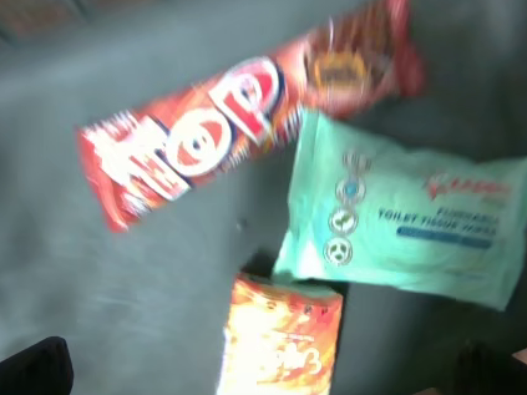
Q1. In the left-right direction, how far is the pale green wipes pack from the fingers? (in inches) Answer in JSON. Count right as positive.
A1. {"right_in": 2.9}

Q2. Determine the lateral and vertical displacement of the end effector required to align it with the red snack bar wrapper at (155, 151) in the gripper frame. (in inches) Answer in JSON. Use signs: + is right and down.
A2. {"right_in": -1.9, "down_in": -0.7}

Q3. Tell me whether the jaws would still fall short of the red snack bar wrapper at (155, 151) once pushed 3 inches along their axis. Answer in JSON.
A3. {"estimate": true}

Q4. After going 2 inches forward, am I still short of the pale green wipes pack? Answer in JSON.
A4. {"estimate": true}

